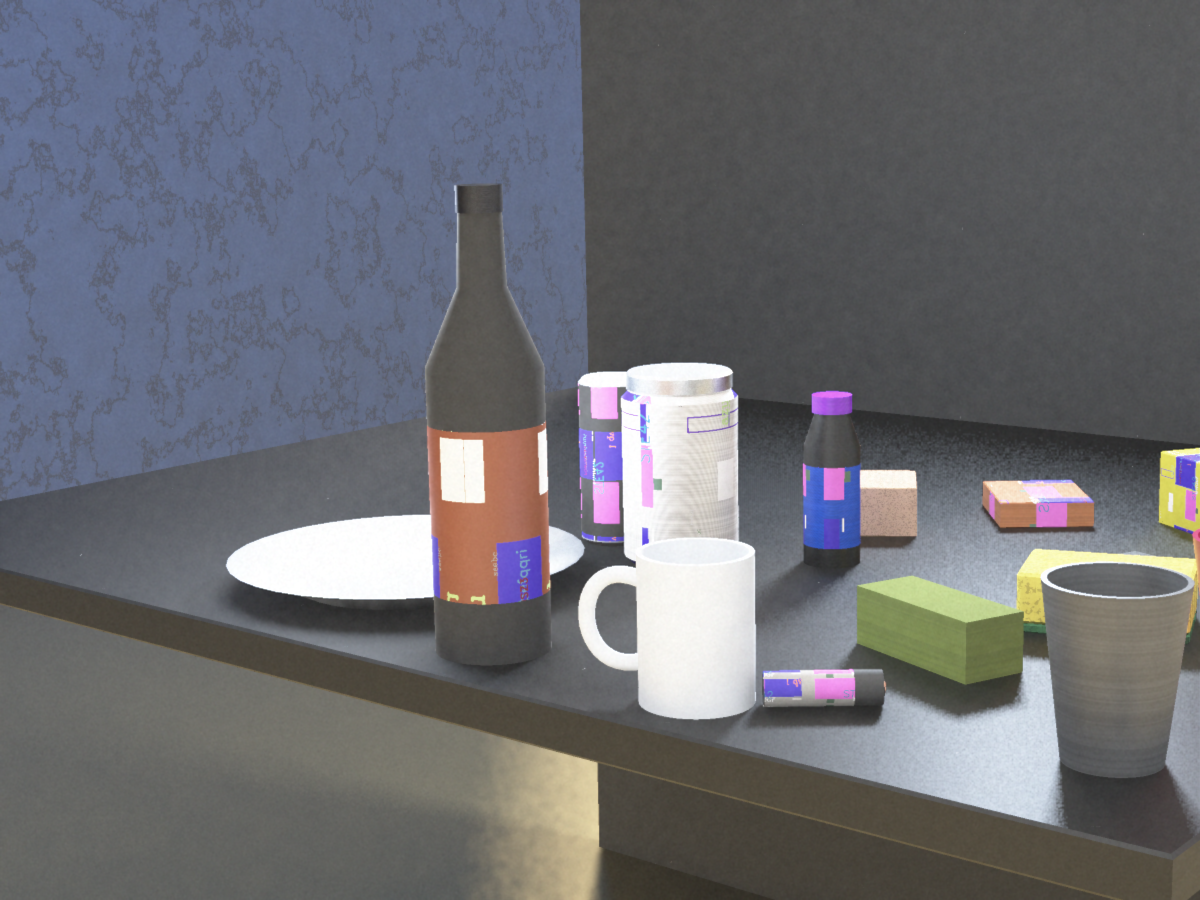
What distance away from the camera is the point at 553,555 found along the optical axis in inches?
57.07

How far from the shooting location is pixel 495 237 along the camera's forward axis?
120.3 cm

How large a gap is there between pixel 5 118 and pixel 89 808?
169.8 centimetres

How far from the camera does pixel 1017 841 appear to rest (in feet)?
3.128

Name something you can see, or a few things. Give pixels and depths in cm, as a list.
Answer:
- box (1038, 504): 156.7 cm

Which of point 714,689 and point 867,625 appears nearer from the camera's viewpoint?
point 714,689

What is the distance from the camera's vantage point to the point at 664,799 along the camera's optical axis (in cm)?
244.0

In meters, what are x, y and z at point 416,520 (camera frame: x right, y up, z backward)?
(-0.148, -0.057, -1.557)

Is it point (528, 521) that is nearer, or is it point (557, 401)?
point (528, 521)

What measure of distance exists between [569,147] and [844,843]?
3.995 m

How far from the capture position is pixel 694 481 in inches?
56.50

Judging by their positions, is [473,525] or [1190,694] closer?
[1190,694]

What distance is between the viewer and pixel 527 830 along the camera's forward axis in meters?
2.588

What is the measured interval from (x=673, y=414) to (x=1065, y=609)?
1.583 ft

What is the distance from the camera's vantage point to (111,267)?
4154 millimetres

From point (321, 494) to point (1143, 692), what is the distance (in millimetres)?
946

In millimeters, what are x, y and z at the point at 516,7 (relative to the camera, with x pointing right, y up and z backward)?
(-244, 1293, -5642)

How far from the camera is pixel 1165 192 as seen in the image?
6.216 feet
